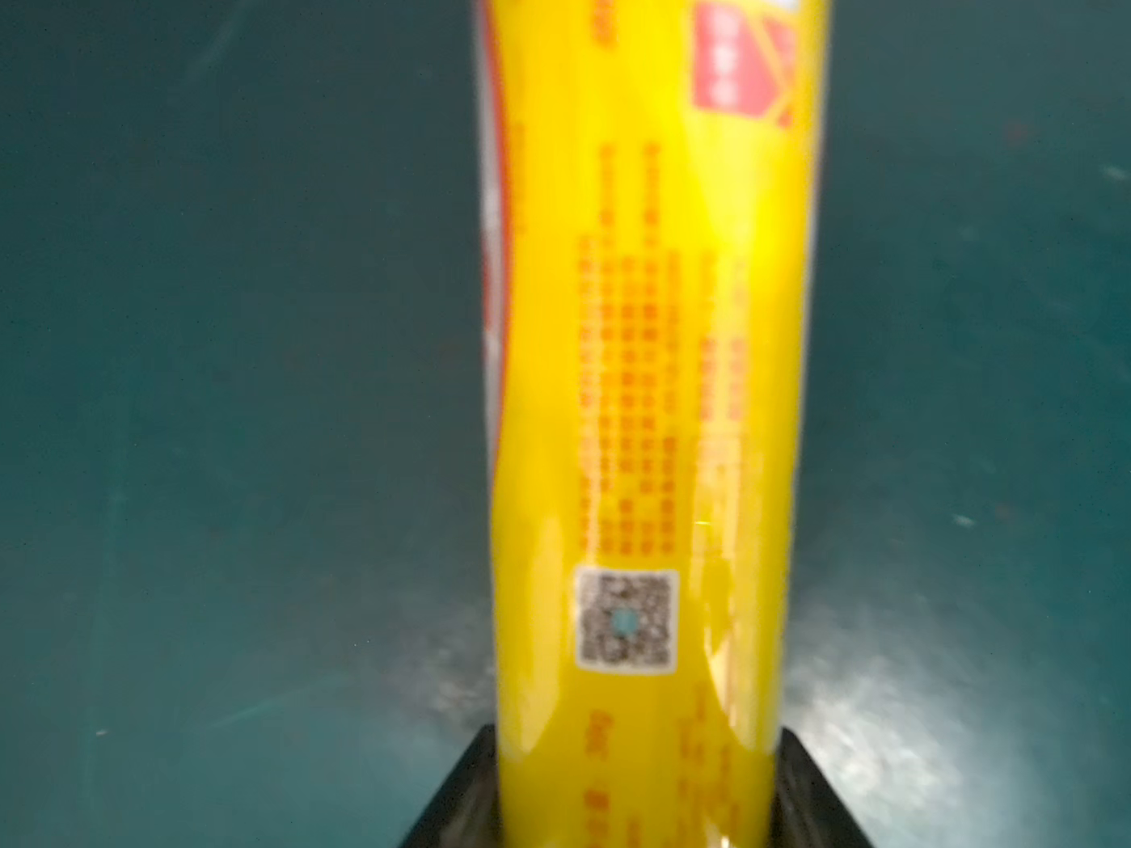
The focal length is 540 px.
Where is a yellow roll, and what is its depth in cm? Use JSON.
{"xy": [648, 91], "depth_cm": 5.7}
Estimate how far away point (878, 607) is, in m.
0.094
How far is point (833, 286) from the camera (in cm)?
8.5
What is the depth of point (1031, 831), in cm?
10.0
